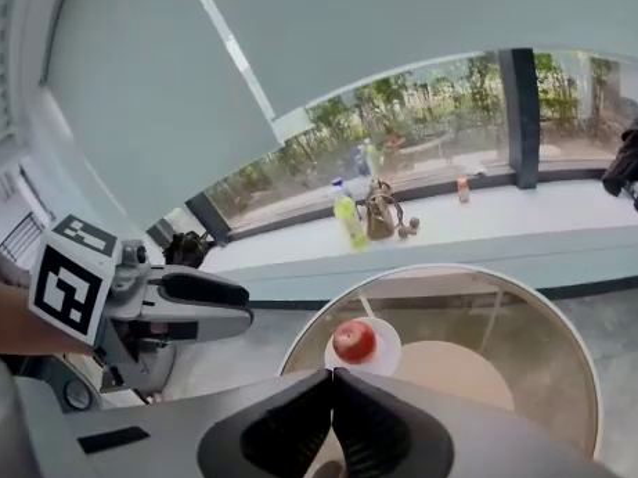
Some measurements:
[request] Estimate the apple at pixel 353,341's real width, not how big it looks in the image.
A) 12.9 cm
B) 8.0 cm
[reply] B
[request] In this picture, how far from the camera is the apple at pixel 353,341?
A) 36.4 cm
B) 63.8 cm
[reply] A
